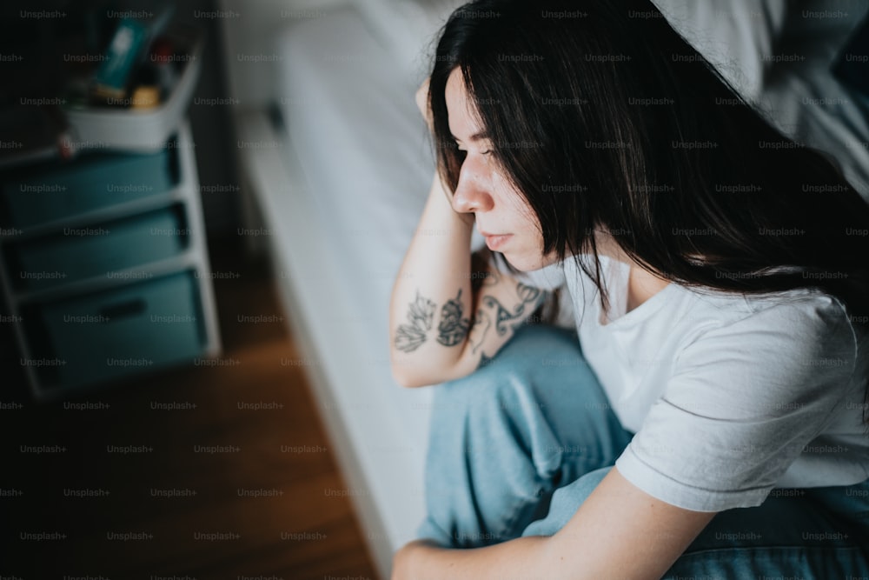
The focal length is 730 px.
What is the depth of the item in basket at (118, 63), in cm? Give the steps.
Opposite edges: (138, 18), (104, 98)
True span: about 14.0 cm
Span in pixels = sqrt((138 - 104)^2 + (98 - 18)^2) = 87 px
Distance = focal length * true span / span in pixels = 730 * 14.0 / 87 = 117.5 cm
